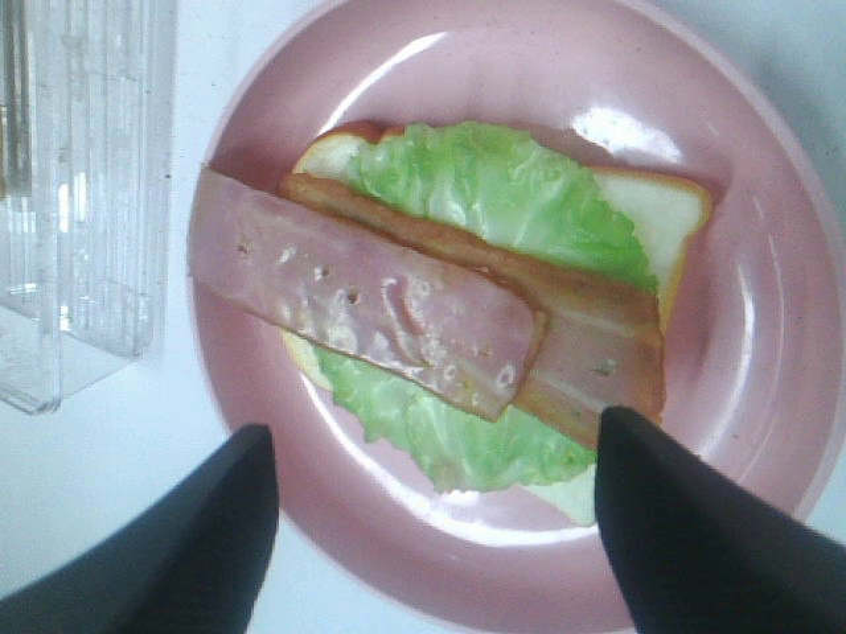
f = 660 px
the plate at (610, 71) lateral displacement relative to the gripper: 5 cm right
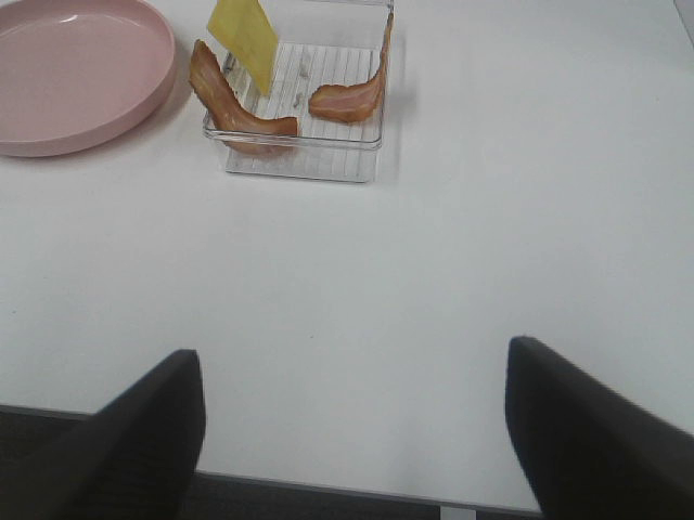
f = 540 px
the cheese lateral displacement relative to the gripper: 8 cm left
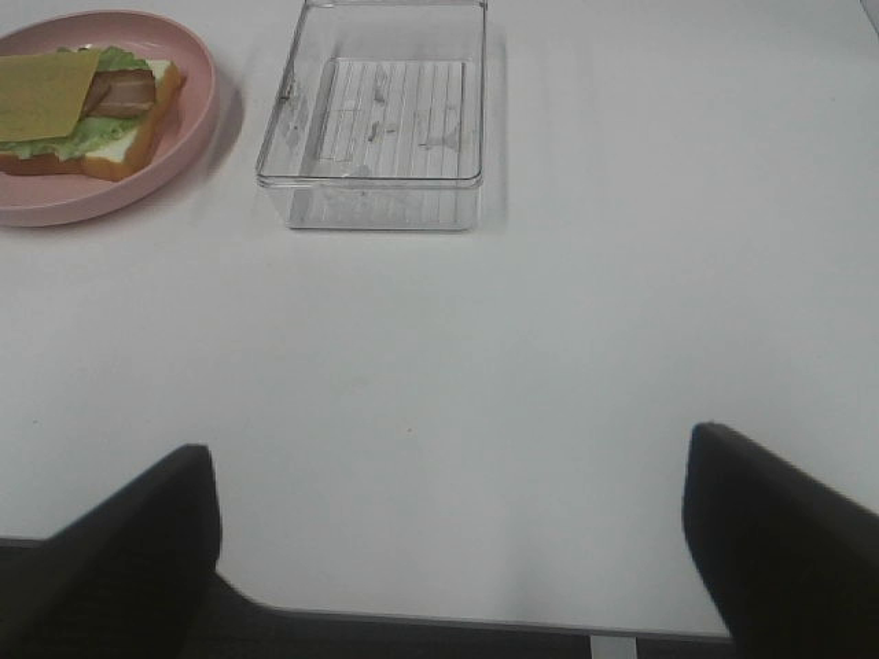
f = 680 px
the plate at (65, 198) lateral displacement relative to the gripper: 23 cm left
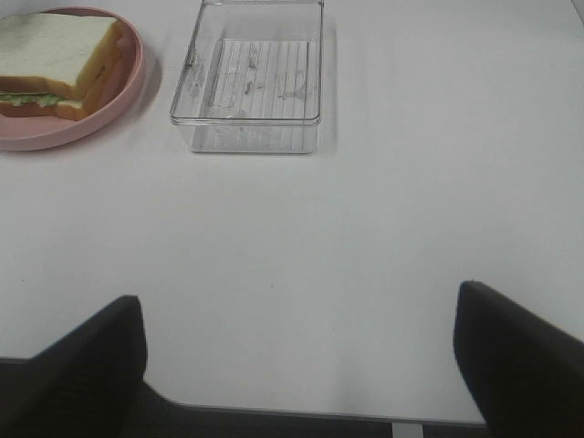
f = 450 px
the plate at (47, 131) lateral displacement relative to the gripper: 21 cm left
